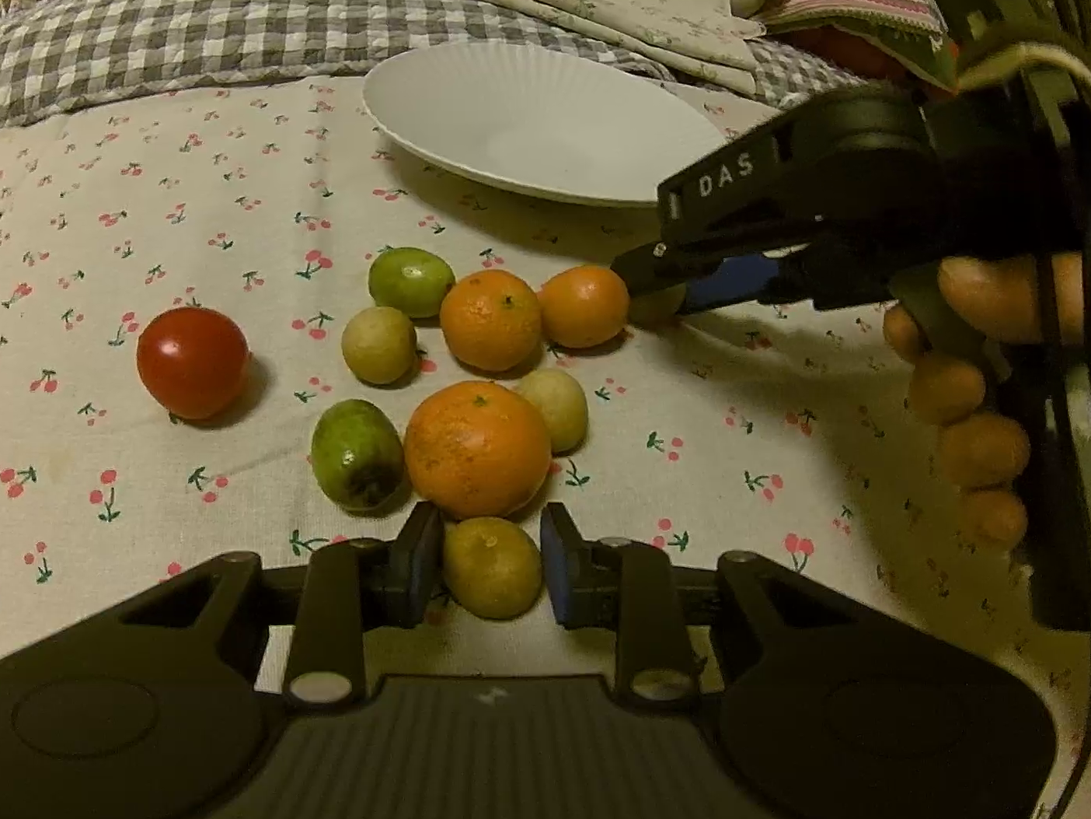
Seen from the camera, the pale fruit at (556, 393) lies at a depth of 18.8cm.
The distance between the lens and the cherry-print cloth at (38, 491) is 15.0cm.
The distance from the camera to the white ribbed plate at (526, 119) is 34.9cm.
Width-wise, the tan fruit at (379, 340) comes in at 2.6cm.
